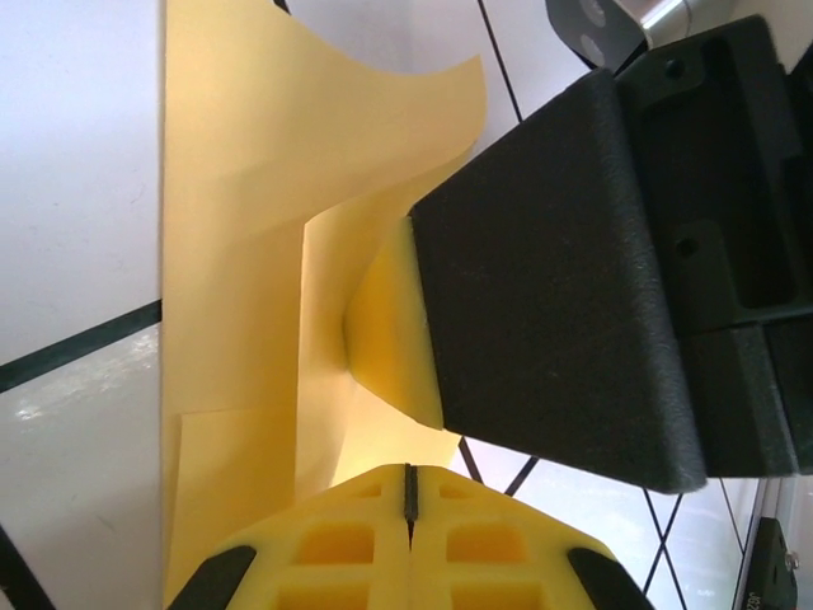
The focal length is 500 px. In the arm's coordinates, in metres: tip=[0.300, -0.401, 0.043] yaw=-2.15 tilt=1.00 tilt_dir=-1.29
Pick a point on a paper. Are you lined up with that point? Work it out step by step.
Paper: at (283, 130)
Where the gripper would land if it went straight down: (313, 478)
Offset right in the picture ≈ -0.015 m
Offset up in the picture ≈ 0.083 m
Picture right, in the arm's axes = (cos(yaw), sin(yaw)) = (cos(-2.15), sin(-2.15)) = (-0.547, -0.837)
Picture up, in the arm's axes = (-sin(yaw), cos(yaw)) = (0.837, -0.547)
Move = offset right · picture right + offset up · picture up = -0.015 · (-0.547, -0.837) + 0.083 · (0.837, -0.547) = (0.078, -0.033) m
Target = tip + move = (0.300, -0.401) + (0.078, -0.033) = (0.378, -0.434) m
Length of the move = √(0.078² + (-0.033)²) = 0.085 m
Lined up (within 0.02 m)? 0.085 ≥ 0.02, so no
